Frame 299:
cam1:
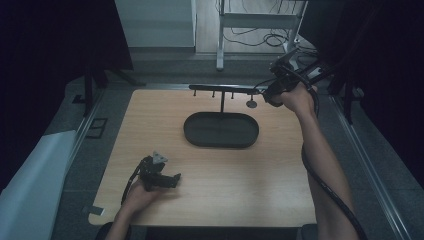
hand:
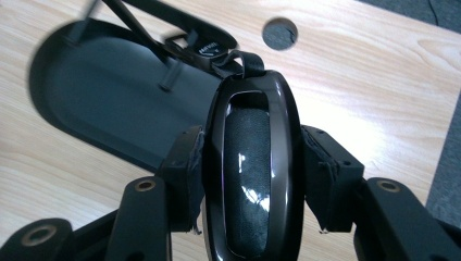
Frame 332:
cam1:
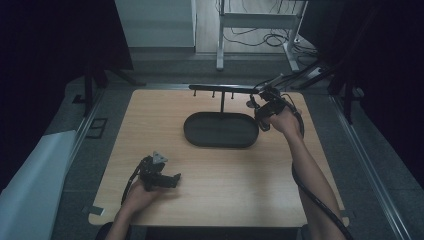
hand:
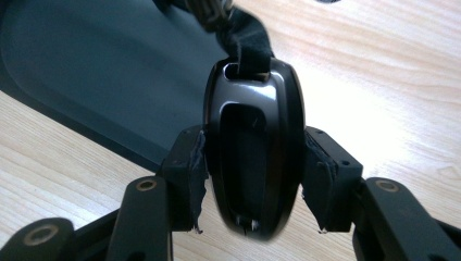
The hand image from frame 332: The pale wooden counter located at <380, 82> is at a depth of 22.0 cm.
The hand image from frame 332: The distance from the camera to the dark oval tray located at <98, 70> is 23.5 cm.
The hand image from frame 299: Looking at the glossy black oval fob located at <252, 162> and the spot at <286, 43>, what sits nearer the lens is the glossy black oval fob located at <252, 162>.
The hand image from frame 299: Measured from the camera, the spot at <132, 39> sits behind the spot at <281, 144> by 24.4 cm.
